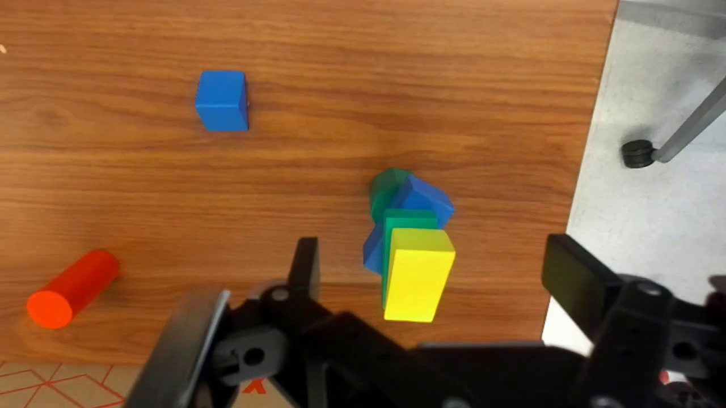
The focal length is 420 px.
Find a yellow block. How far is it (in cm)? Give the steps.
Location: (422, 248)
Edges: (389, 272), (447, 278)
Size in pixels = sqrt((447 - 389)**2 + (278 - 272)**2) = 58 px
Actual size ~ 3.2 cm
Depth = focal length * actual size / size in pixels = 420 * 3.2 / 58 = 23.2 cm
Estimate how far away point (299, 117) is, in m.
0.305
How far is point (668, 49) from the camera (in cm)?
101.4
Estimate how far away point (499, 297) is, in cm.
35.9
